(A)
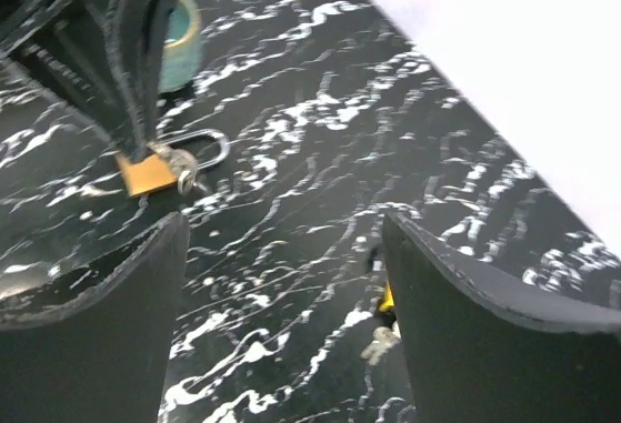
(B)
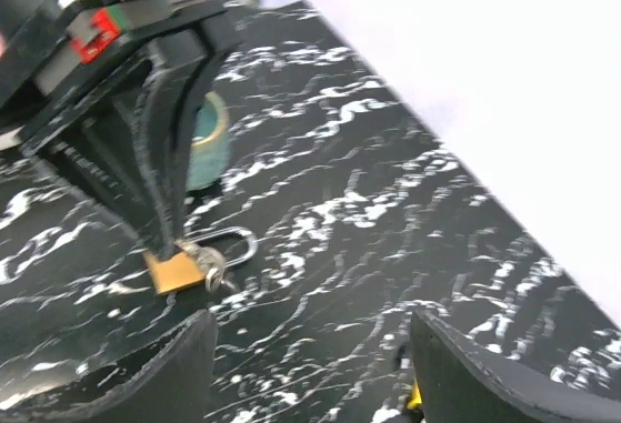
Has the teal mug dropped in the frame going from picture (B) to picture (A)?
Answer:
no
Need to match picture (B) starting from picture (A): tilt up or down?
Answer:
up
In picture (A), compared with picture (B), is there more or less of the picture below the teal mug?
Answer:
more
